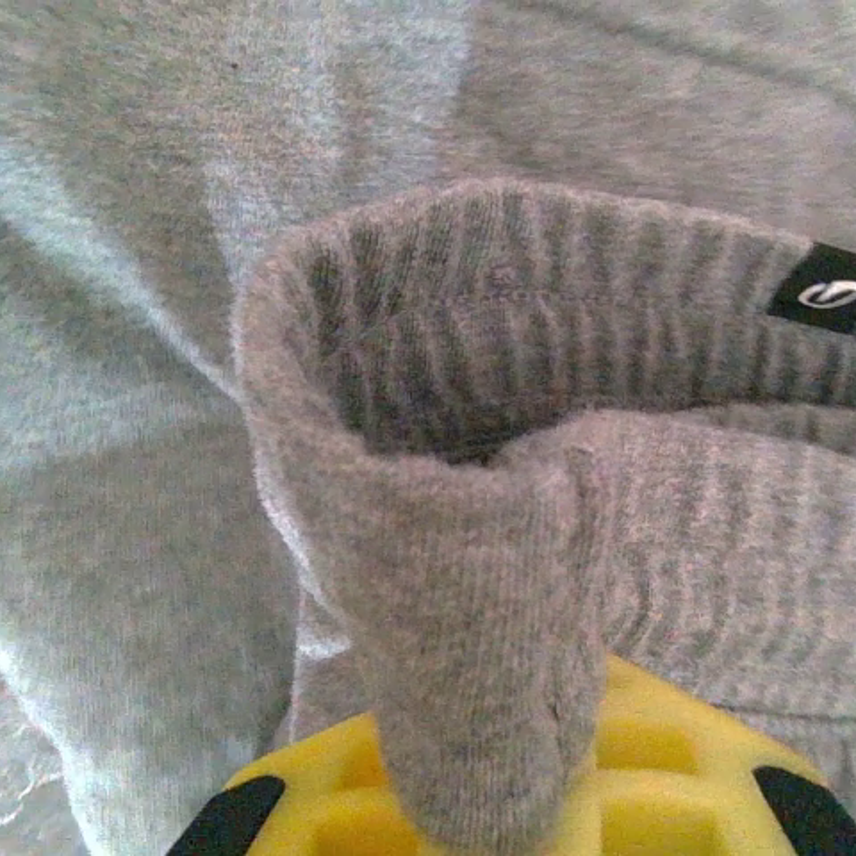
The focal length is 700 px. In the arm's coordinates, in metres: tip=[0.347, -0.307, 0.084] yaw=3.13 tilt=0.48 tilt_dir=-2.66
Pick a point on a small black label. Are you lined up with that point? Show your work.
Small black label: pixel (833, 291)
Spot straight below the gripper: (392, 521)
Error right in the picture ~ 0.072 m
Error up in the picture ~ 0.049 m
Picture right, in the arm's axes = (cos(yaw), sin(yaw)) = (cos(3.13), sin(3.13)) = (-1.000, 0.012)
Picture up, in the arm's axes = (-sin(yaw), cos(yaw)) = (-0.012, -1.000)
Move = error right * picture right + error up * picture up = 0.072 * (-1.000, 0.012) + 0.049 * (-0.012, -1.000) = (-0.073, -0.048) m
Goal = tip + move = (0.347, -0.307) + (-0.073, -0.048) = (0.274, -0.355) m
Distance to move = sqrt((-0.073)**2 + (-0.048)**2) = 0.087 m
Lined up (within 0.02 m)? 0.087 >= 0.02, so no
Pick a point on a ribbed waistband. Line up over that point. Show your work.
Ribbed waistband: pixel (662, 518)
Spot straight below the gripper: (392, 521)
Error right in the picture ~ 0.032 m
Error up in the picture ~ 0.014 m
Picture right, in the arm's axes = (cos(yaw), sin(yaw)) = (cos(3.13), sin(3.13)) = (-1.000, 0.012)
Picture up, in the arm's axes = (-sin(yaw), cos(yaw)) = (-0.012, -1.000)
Move = error right * picture right + error up * picture up = 0.032 * (-1.000, 0.012) + 0.014 * (-0.012, -1.000) = (-0.032, -0.014) m
Goal = tip + move = (0.347, -0.307) + (-0.032, -0.014) = (0.315, -0.321) m
Distance to move = sqrt((-0.032)**2 + (-0.014)**2) = 0.035 m
Lined up before the move (within 0.02 m)? 0.035 >= 0.02, so no
